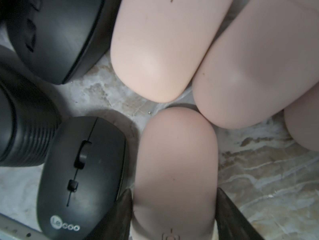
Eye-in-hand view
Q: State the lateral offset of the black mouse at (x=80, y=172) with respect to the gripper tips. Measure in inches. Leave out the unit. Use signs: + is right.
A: -2.5
